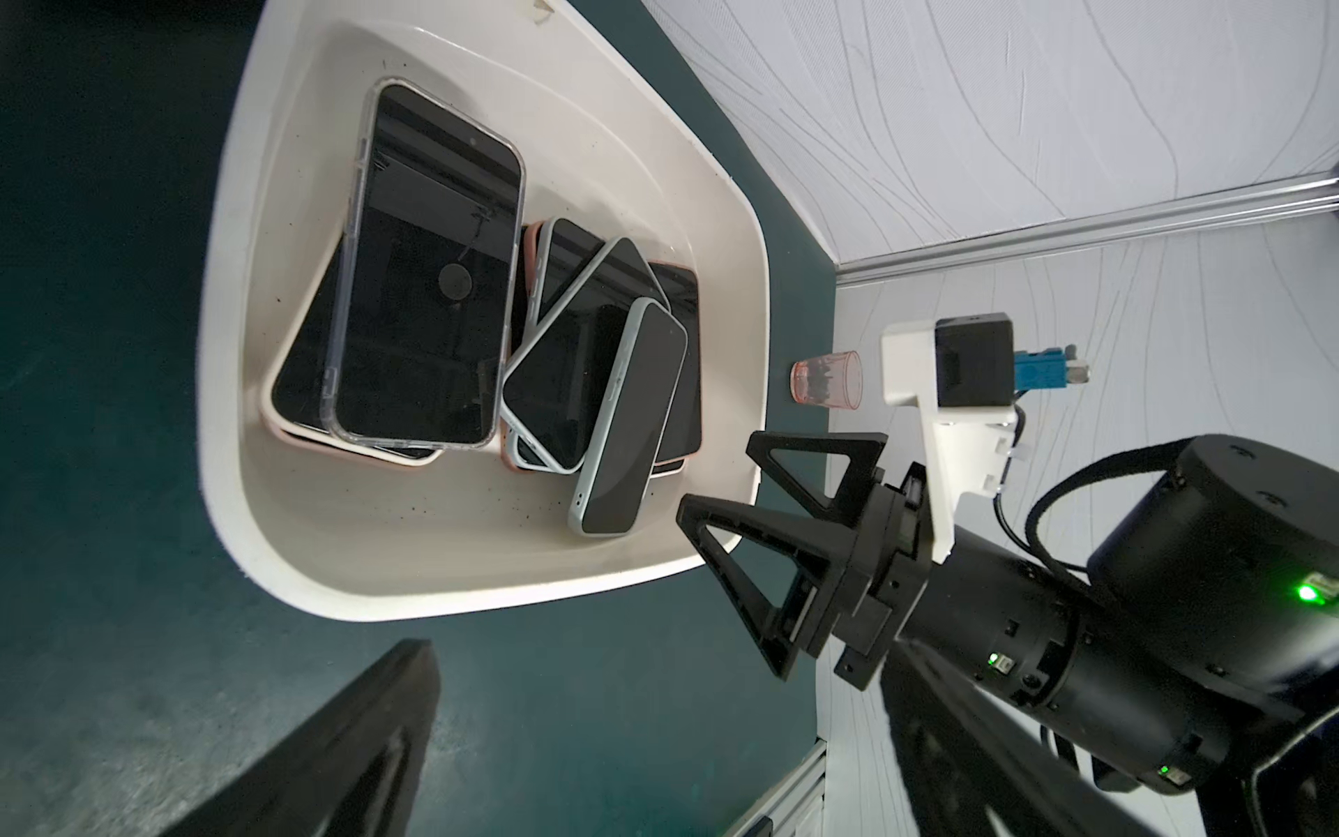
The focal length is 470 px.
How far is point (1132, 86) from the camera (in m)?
0.439
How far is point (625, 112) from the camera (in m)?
0.300
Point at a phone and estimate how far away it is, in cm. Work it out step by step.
Pixel: (653, 347)
Edges: (596, 536), (666, 308)
Size in the image = √((666 - 596)² + (536 - 308)²) = 239 px
Actual size ≈ 15.8 cm
Distance = focal length × actual size / size in the image = 470 × 15.8 / 239 = 31.1 cm
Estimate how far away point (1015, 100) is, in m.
0.473
